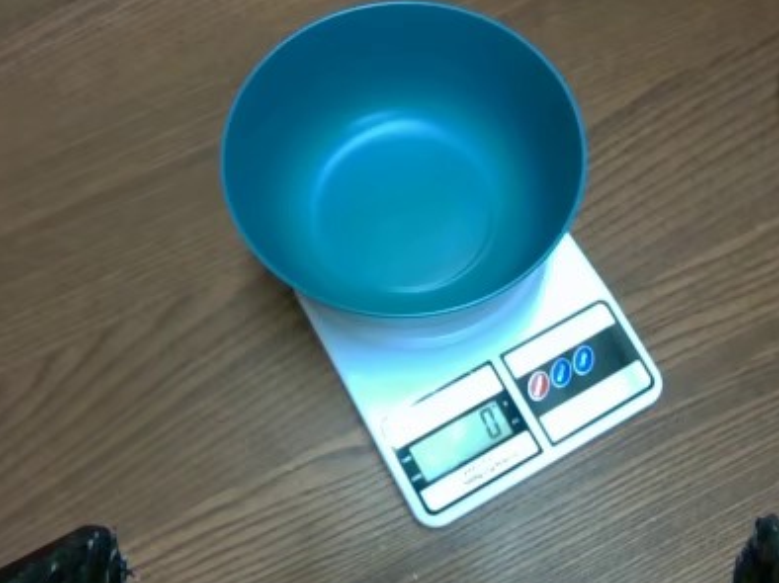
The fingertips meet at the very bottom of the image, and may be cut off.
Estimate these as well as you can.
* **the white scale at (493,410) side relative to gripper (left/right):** right
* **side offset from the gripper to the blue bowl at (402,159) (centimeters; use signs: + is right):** -2
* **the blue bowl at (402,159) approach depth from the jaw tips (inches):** 12
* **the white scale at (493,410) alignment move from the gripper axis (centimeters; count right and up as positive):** [3, -11]
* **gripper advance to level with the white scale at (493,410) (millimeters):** 217
